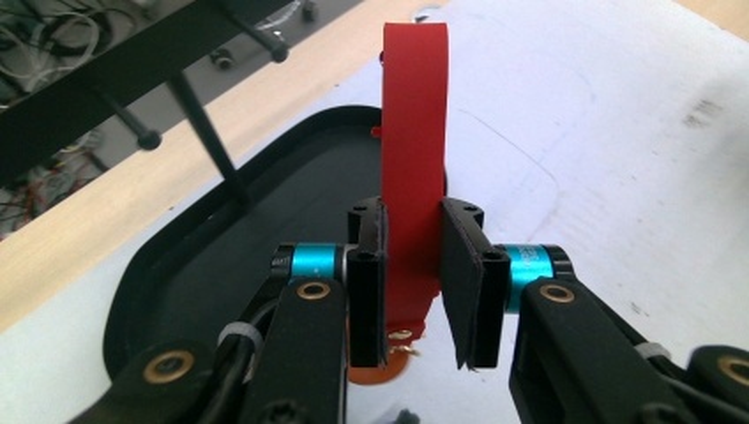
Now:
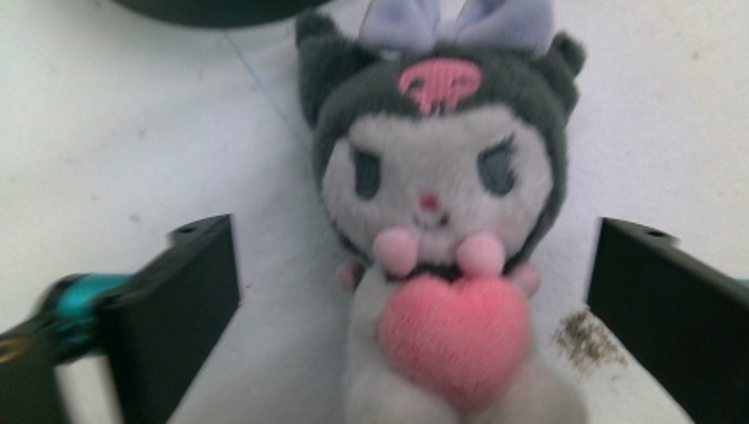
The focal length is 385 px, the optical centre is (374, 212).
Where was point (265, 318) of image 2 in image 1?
out of view
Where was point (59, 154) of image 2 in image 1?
out of view
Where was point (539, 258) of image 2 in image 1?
out of view
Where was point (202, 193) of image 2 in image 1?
out of view
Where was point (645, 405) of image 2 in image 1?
out of view
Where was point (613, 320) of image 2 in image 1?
on the gripper
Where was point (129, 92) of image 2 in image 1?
out of view
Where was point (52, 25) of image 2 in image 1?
out of view
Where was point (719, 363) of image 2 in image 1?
on the gripper
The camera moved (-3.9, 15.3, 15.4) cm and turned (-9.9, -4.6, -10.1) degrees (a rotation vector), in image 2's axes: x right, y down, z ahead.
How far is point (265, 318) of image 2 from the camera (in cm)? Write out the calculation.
Match in image 1: out of view, so can't triangulate
Estimated depth ≈ 12.2 cm
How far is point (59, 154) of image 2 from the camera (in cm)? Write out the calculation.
Match in image 1: out of view, so can't triangulate
Estimated depth ≈ 13.3 cm
